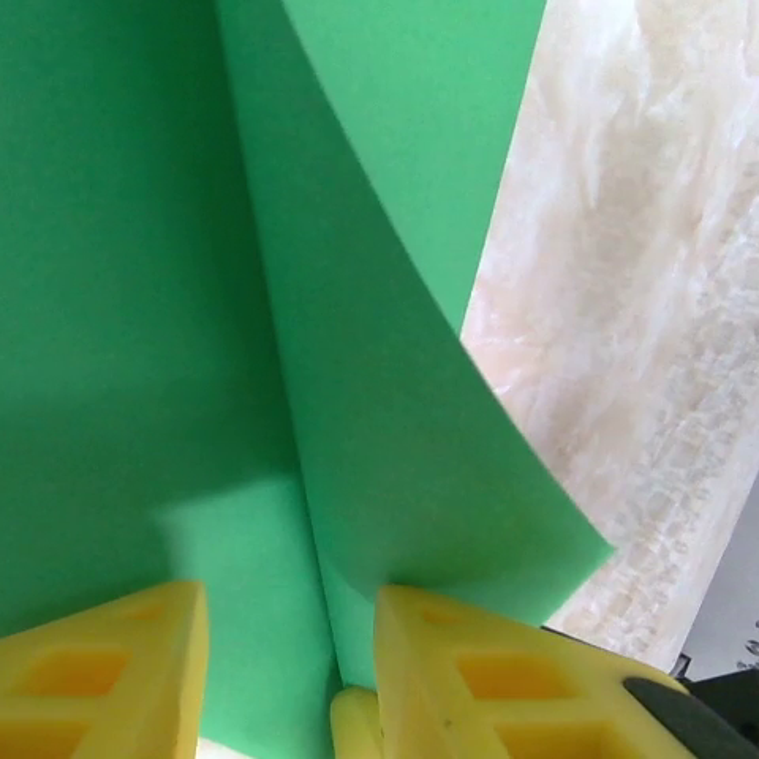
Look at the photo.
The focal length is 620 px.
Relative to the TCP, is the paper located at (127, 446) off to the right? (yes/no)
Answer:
No
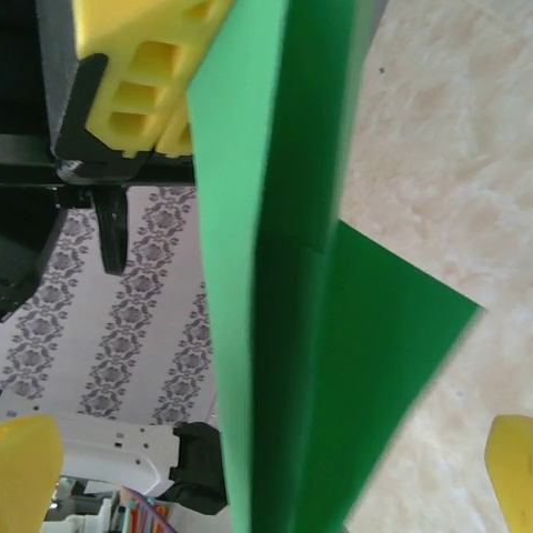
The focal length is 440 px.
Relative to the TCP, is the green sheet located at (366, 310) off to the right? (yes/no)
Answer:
Yes
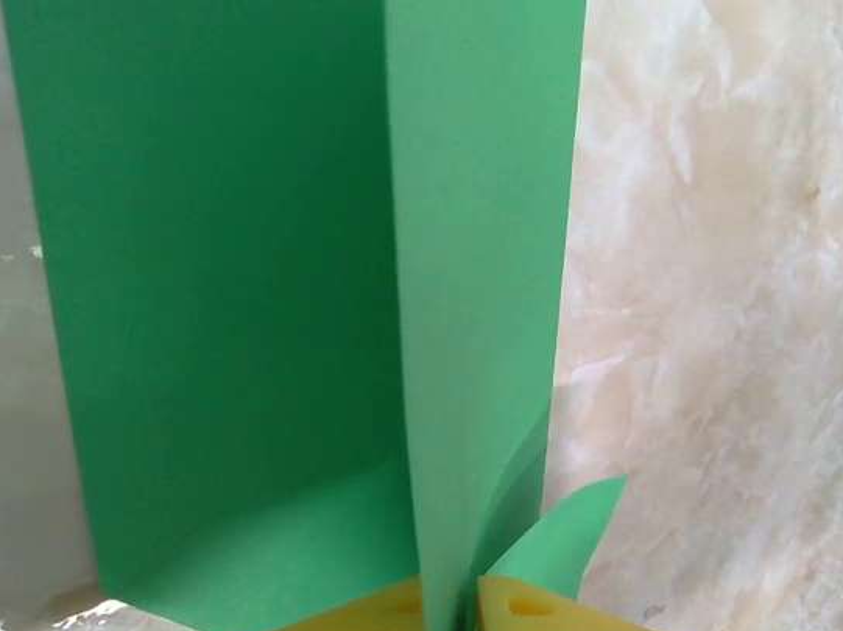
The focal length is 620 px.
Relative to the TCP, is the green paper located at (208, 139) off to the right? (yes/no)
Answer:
No
